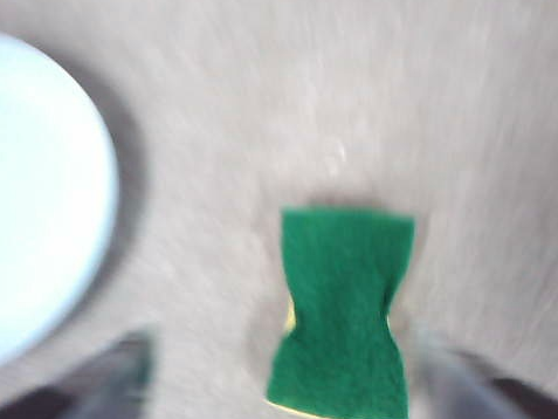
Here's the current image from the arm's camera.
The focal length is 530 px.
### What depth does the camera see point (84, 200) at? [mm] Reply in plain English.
Relative to the camera, point (84, 200) sits at a depth of 303mm.

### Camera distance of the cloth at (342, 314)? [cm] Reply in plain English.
Measured from the camera, the cloth at (342, 314) is 24.9cm away.

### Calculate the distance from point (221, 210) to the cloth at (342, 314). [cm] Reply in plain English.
The segment joining point (221, 210) and the cloth at (342, 314) has a length of 9.6cm.

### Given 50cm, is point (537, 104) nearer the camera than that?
Yes.

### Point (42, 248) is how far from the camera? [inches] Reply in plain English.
The camera sees point (42, 248) at a depth of 11.8in.

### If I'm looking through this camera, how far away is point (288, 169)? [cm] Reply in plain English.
Point (288, 169) is at a depth of 30.3cm.

